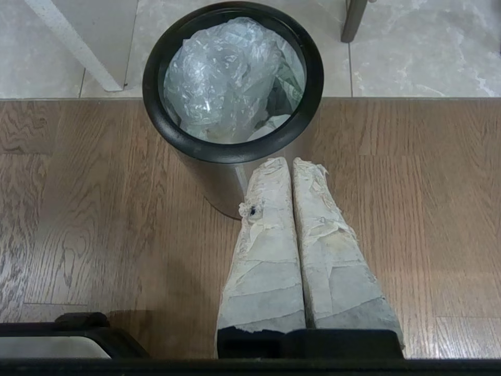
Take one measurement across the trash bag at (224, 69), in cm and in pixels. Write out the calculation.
Real size ≈ 13.3 cm
Opposite edges: (200, 30), (258, 125)
Size in the image = √((258 − 200)² + (125 − 30)²) = 111 px
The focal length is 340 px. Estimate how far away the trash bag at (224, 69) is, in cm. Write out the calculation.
Depth = focal length × real size / size in the image = 340 × 13.3 / 111 = 40.7 cm
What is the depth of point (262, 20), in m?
0.412
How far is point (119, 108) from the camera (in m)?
0.759
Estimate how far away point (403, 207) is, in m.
0.665
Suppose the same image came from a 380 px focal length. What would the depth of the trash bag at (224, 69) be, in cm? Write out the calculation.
Depth = focal length × real size / size in the image = 380 × 13.3 / 111 = 45.5 cm
